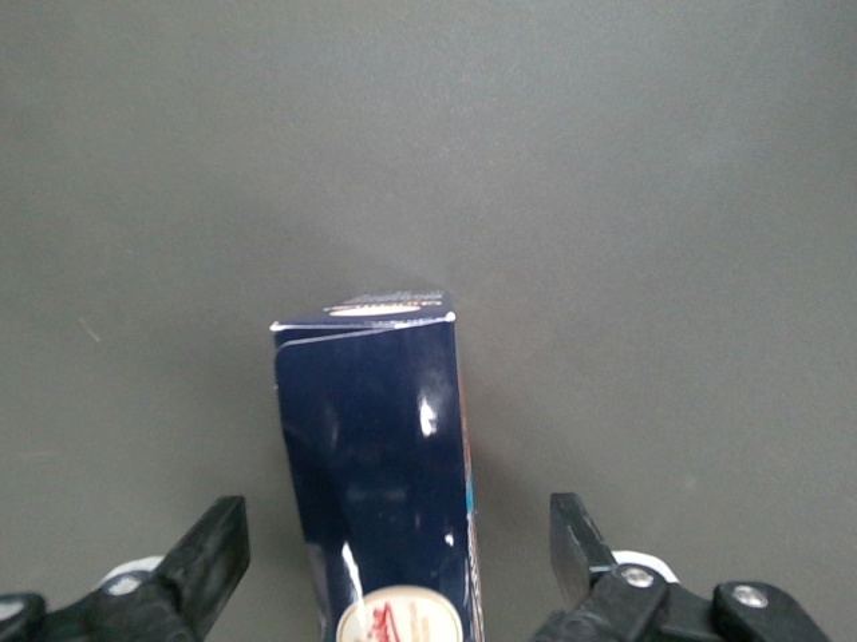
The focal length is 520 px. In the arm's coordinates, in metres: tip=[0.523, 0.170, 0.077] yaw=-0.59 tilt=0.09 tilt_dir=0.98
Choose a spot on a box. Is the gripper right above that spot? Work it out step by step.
Box: at (375, 443)
Where the gripper would land: (393, 494)
Gap right in the image ~ -0.001 m
Gap up in the image ~ 0.030 m
Image right, in the arm's axes = (cos(yaw), sin(yaw)) = (cos(-0.59), sin(-0.59)) = (0.831, -0.556)
Image up, in the arm's axes = (-sin(yaw), cos(yaw)) = (0.556, 0.831)
Move = gap right * image right + gap up * image up = -0.001 * (0.831, -0.556) + 0.030 * (0.556, 0.831) = (0.016, 0.025) m
Goal = tip + move = (0.523, 0.170) + (0.016, 0.025) = (0.539, 0.195) m
Length of the move = sqrt(0.016**2 + 0.025**2) = 0.030 m
Lined up (within 0.02 m)? 0.030 >= 0.02, so no
